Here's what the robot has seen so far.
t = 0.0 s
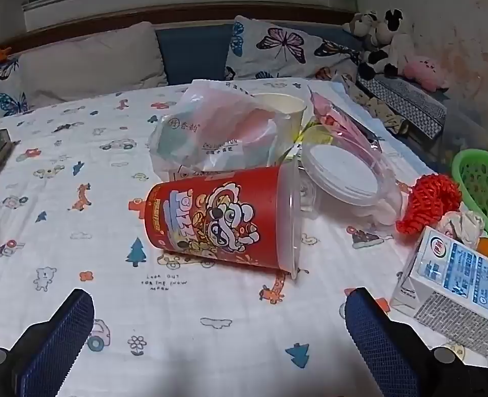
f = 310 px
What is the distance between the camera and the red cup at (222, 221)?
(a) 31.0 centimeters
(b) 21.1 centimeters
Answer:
(b)
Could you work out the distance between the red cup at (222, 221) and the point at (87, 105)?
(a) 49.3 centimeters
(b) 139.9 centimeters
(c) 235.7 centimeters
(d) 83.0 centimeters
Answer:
(a)
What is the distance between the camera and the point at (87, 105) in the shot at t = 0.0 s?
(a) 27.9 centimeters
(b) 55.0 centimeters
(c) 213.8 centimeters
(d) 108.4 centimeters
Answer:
(b)
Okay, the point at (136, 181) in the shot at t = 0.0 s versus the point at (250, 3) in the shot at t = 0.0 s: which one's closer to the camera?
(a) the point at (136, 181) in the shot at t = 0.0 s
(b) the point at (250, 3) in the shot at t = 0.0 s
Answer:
(a)
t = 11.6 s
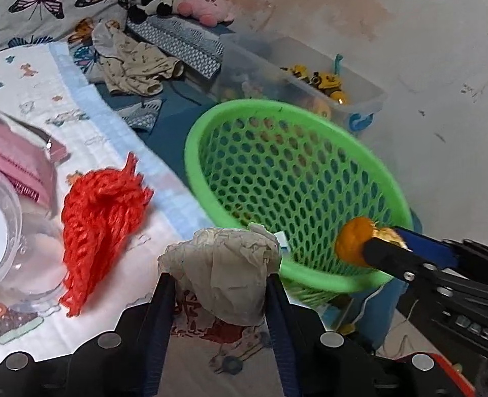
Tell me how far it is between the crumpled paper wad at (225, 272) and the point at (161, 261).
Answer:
2.8 centimeters
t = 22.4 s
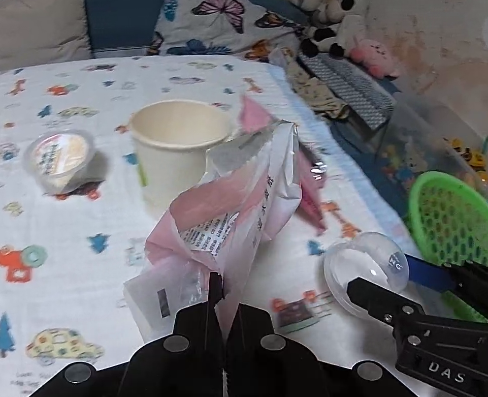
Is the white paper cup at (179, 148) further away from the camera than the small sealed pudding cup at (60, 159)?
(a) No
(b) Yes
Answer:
(a)
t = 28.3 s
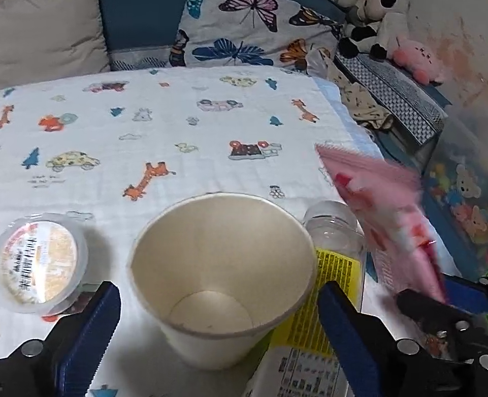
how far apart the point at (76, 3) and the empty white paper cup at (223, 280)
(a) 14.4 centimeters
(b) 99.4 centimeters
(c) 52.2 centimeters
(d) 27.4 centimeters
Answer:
(b)
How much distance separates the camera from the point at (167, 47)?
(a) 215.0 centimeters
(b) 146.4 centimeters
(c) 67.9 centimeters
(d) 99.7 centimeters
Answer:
(d)
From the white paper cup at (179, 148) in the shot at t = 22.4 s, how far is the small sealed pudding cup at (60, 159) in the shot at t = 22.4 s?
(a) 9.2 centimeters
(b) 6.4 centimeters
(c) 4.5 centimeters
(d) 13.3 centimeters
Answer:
(d)
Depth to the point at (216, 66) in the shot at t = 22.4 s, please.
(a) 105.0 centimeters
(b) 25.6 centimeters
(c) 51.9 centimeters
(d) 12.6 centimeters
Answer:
(c)
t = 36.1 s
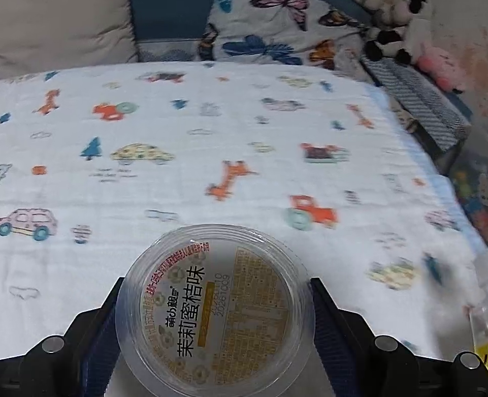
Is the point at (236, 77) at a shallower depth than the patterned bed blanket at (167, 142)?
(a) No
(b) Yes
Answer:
(a)
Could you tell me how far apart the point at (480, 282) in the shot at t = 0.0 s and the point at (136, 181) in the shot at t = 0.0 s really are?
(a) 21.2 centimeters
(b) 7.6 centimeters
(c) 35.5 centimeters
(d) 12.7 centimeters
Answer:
(c)
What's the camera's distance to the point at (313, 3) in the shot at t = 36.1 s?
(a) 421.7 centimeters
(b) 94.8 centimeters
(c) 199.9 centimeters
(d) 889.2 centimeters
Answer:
(b)
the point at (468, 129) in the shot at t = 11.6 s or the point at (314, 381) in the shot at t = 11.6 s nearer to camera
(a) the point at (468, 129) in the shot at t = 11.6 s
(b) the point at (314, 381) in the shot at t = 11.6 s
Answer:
(b)
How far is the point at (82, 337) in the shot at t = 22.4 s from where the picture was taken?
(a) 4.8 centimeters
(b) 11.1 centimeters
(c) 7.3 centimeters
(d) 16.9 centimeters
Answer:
(d)
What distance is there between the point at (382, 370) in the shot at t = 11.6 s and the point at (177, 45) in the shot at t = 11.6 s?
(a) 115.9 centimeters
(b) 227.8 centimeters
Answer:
(a)
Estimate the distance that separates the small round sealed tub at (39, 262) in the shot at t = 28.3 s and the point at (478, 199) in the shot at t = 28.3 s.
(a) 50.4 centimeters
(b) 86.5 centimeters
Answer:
(b)
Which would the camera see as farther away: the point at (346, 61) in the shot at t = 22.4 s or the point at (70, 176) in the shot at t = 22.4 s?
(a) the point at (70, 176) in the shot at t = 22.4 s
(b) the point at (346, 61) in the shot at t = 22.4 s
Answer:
(b)
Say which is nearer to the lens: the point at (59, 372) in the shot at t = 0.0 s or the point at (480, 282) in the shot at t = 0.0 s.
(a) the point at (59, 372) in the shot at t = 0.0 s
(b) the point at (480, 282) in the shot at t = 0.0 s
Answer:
(a)
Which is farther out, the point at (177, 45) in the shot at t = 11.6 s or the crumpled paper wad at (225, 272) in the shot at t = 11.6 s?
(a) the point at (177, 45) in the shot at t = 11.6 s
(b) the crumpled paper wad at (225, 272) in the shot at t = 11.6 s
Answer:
(a)
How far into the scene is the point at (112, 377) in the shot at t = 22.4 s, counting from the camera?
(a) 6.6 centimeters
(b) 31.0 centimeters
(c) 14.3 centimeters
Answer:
(a)
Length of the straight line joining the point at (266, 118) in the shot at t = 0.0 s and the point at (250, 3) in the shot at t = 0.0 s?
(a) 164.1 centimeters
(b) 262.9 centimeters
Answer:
(a)
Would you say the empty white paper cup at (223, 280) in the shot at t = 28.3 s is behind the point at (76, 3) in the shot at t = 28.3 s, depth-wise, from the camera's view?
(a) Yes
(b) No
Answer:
(b)
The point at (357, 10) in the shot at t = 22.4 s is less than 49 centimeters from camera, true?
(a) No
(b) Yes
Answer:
(a)
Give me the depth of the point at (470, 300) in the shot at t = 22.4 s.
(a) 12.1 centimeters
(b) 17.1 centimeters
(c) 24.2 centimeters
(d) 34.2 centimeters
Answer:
(b)
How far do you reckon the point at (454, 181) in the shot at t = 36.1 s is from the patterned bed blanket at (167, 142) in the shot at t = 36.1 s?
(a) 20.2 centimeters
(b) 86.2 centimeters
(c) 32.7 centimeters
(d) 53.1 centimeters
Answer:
(b)
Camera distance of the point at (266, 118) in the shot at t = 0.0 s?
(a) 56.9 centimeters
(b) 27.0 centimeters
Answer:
(b)
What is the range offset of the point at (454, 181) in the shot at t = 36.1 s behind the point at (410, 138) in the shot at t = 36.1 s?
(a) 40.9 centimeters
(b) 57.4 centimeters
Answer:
(a)
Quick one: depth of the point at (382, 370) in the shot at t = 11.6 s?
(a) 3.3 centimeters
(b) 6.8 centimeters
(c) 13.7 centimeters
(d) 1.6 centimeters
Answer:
(b)
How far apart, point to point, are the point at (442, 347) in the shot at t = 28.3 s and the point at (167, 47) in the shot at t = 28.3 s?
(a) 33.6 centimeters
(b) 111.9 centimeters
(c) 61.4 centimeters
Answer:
(b)
